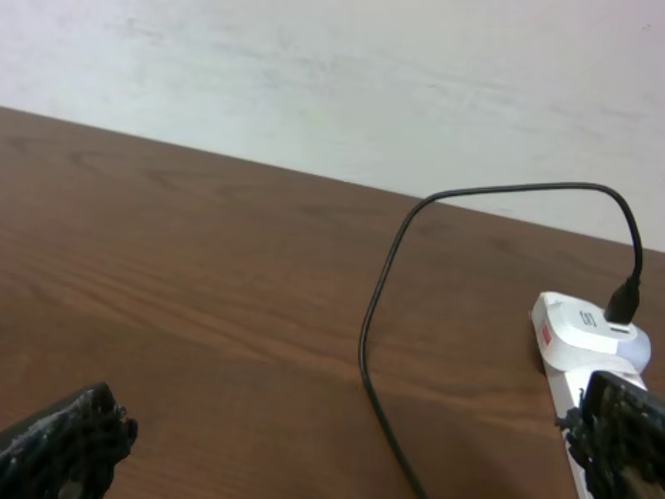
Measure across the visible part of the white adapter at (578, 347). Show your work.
Actual span ≈ 7.1 cm
Edges: (542, 357), (640, 330)
Span in pixels = √((640 - 542)² + (357 - 330)²) = 102 px
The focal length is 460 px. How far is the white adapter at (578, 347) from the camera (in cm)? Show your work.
Depth = focal length · actual span / span in pixels = 460 · 7.1 / 102 = 32.0 cm
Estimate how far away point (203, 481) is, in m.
0.246
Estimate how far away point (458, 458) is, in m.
0.278
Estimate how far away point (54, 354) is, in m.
0.304
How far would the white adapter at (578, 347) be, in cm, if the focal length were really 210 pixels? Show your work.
Depth = focal length · actual span / span in pixels = 210 · 7.1 / 102 = 14.6 cm
